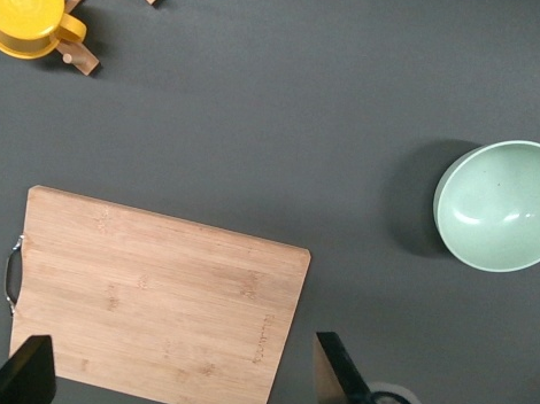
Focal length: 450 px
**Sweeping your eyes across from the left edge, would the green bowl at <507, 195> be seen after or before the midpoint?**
After.

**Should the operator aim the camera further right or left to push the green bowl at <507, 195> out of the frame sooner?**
Left.

